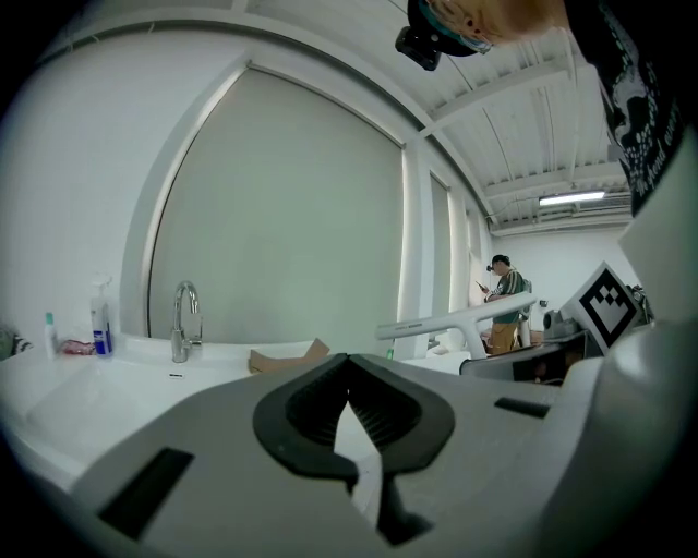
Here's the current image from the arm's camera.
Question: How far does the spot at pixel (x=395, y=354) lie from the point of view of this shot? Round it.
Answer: approx. 48 in

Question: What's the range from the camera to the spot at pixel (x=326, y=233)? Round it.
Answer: approx. 36 in

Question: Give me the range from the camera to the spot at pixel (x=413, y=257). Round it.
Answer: approx. 49 in

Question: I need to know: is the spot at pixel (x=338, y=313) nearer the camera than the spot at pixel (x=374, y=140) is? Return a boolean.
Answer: true

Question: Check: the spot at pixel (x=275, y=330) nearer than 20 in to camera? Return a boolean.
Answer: false

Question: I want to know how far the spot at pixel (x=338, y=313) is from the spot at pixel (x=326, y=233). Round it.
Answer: approx. 19 in

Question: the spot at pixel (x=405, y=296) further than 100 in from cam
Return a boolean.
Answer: false

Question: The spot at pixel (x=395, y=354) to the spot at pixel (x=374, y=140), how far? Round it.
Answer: approx. 71 in

